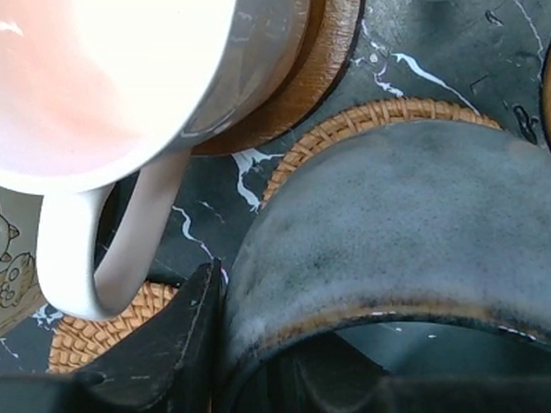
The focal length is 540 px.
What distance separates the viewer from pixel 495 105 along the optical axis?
175 mm

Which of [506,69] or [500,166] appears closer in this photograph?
[500,166]

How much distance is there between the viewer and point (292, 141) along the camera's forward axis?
193 millimetres

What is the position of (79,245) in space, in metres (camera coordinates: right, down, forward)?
(-0.044, 0.009, 0.120)

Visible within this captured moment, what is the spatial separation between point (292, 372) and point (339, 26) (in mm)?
122

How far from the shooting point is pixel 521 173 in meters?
0.105

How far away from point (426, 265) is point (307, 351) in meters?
0.023

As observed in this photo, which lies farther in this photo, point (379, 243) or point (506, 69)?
point (506, 69)

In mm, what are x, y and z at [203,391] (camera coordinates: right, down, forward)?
(-12, 30, 88)

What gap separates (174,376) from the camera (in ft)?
0.240

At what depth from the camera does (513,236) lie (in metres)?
0.090

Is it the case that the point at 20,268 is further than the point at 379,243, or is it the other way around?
the point at 20,268

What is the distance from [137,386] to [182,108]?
4.9 cm

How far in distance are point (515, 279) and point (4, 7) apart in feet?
0.426

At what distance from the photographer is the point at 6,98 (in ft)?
0.410

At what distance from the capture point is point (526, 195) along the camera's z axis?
99 millimetres

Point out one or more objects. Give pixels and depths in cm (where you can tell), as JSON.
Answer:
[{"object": "woven coaster", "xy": [377, 118]}, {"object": "dark grey cup", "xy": [439, 220], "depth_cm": 9.3}]

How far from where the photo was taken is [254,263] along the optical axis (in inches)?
4.35
